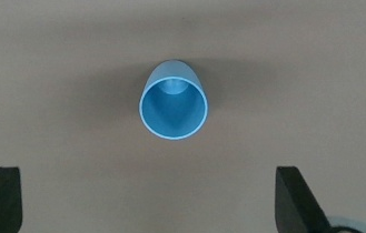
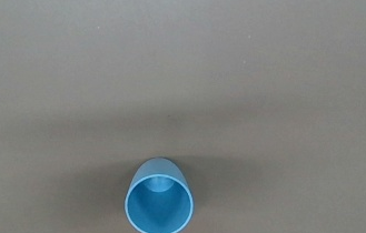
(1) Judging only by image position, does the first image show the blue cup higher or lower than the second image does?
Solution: higher
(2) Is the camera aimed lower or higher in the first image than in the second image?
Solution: lower
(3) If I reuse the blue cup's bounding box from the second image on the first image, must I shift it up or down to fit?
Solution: up
